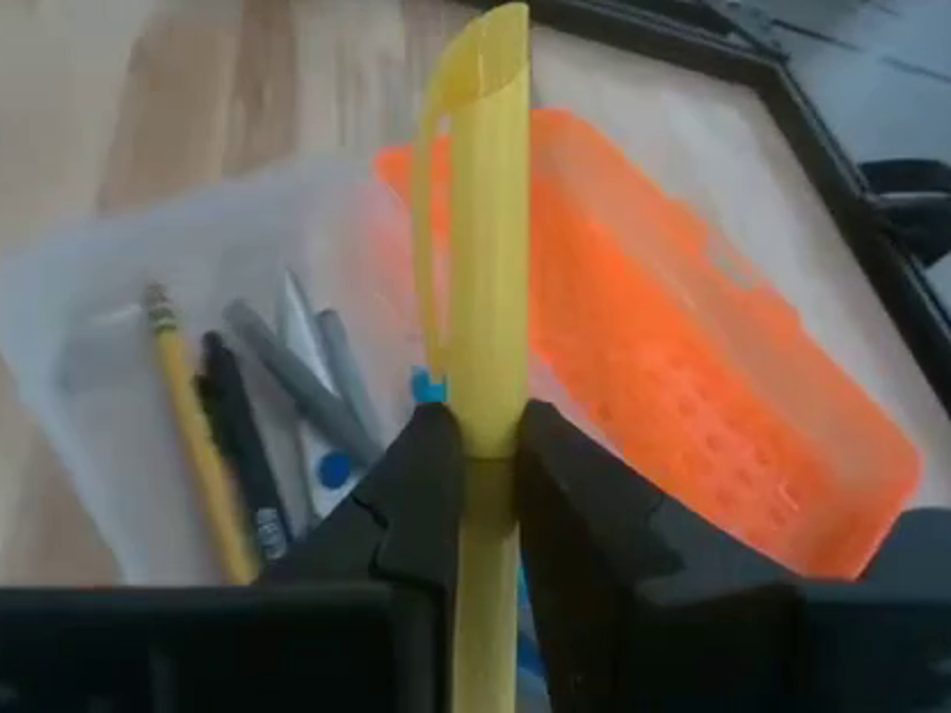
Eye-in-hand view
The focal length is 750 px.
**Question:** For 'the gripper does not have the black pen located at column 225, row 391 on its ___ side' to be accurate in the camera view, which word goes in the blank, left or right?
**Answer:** right

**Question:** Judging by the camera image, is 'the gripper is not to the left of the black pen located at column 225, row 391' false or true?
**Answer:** true

